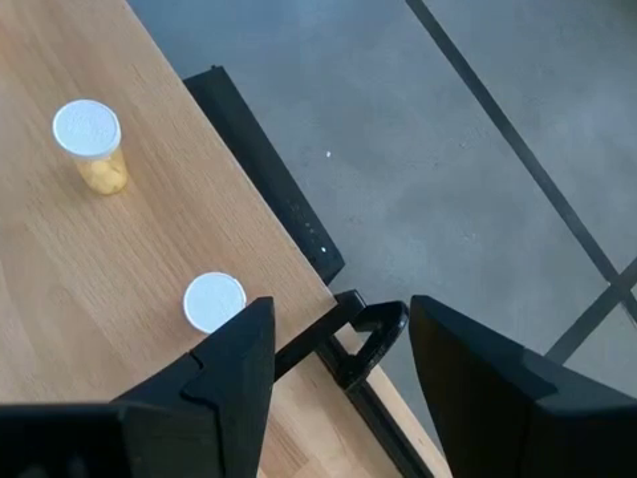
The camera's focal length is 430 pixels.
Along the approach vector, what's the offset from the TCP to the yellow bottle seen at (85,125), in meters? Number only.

0.094

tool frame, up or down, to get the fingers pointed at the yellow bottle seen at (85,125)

up

